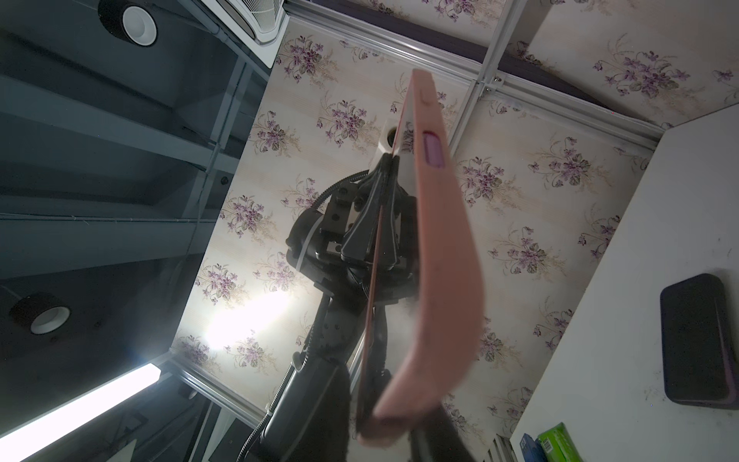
Prompt: How far is the spot at pixel (284,218) from me, looking through this camera, in m? Round it.
Response: approximately 0.75 metres

Prompt: How far is the spot at pixel (144,280) from me, looking through this camera, in m? Round it.
Response: approximately 2.52 metres

Prompt: How far is the spot at pixel (279,349) from me, looking through this camera, in m? Round it.
Response: approximately 0.75 metres

Prompt: How far is the spot at pixel (599,178) from me, looking through this camera, in m? Round it.
Response: approximately 0.61 metres

Prompt: How far is the spot at pixel (134,186) from me, looking through this camera, in m? Round it.
Response: approximately 2.33 metres

Prompt: How far is the spot at pixel (555,61) from me, looking through this camera, in m? Round it.
Response: approximately 0.57 metres

Prompt: 0.3 metres — is the spot at pixel (225,230) closer than that to the camera? Yes or no?
Response: no

Prompt: How far do you reckon the spot at pixel (555,61) is from the spot at pixel (599,178), in m? Round it.
Response: approximately 0.27 metres

